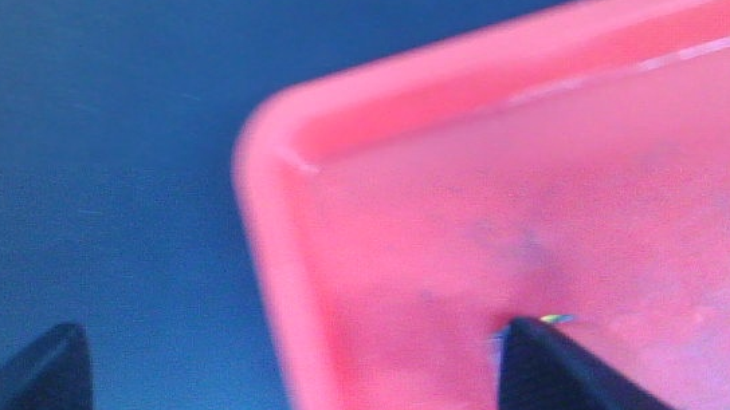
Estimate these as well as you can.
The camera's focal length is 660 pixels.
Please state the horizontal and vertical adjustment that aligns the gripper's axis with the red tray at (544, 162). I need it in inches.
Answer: Right by 4.4 inches / down by 0.9 inches.
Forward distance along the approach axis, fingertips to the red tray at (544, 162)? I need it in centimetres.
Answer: Roughly 18.3 centimetres.
